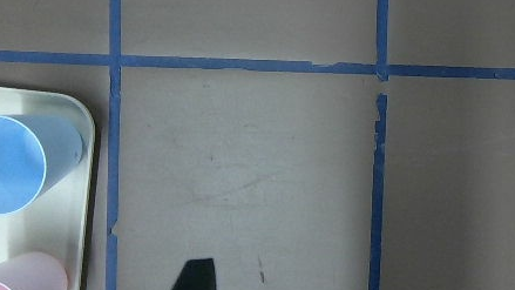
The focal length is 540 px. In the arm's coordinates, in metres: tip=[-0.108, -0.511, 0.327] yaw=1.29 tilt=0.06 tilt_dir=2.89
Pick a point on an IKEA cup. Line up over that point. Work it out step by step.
IKEA cup: pixel (13, 157)
Going straight down, the gripper lands at: (351, 118)
Error right in the picture ≈ -0.289 m
Error up in the picture ≈ -0.028 m
Picture right, in the arm's axes = (cos(yaw), sin(yaw)) = (cos(1.29), sin(1.29)) = (0.277, 0.961)
Picture up, in the arm's axes = (-sin(yaw), cos(yaw)) = (-0.961, 0.277)
Move = error right · picture right + error up · picture up = -0.289 · (0.277, 0.961) + (-0.028) · (-0.961, 0.277) = (-0.053, -0.285) m
New position = tip + move = (-0.108, -0.511) + (-0.053, -0.285) = (-0.161, -0.796) m
Distance to move = √((-0.053)² + (-0.285)²) = 0.290 m
Lined up before moving (within 0.02 m)? 0.290 ≥ 0.02, so no
